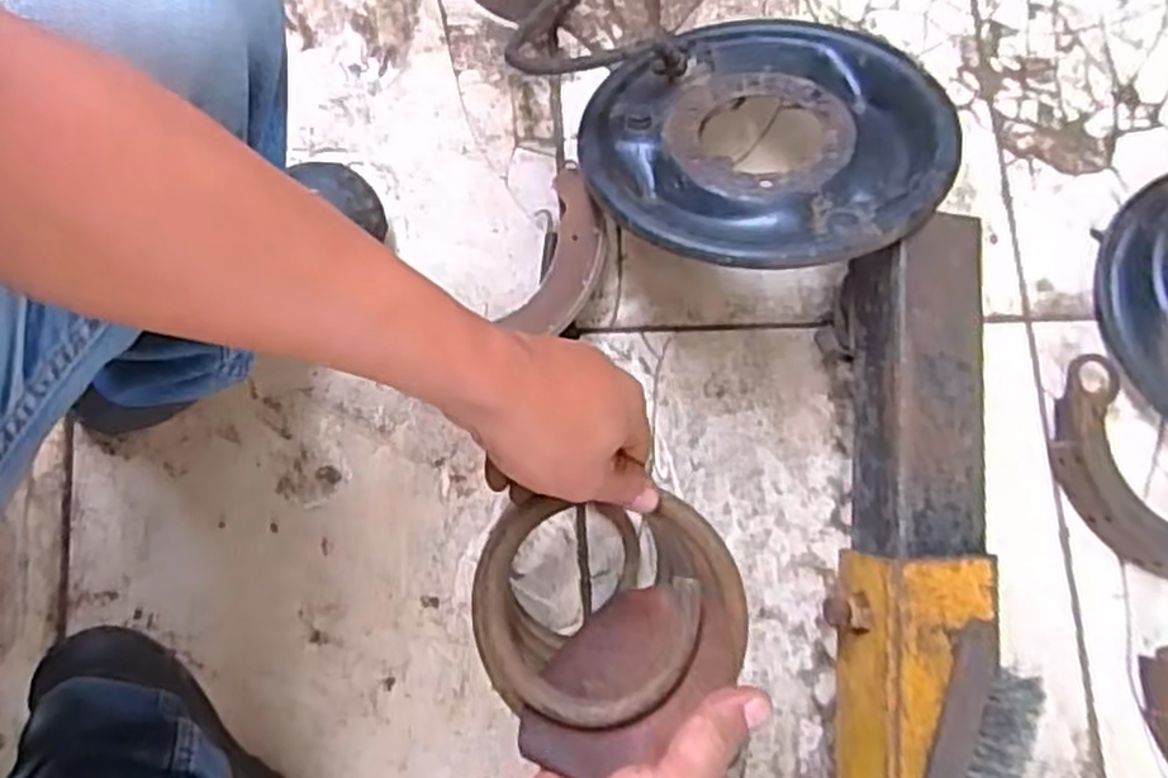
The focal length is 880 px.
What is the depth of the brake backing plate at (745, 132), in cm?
68.5
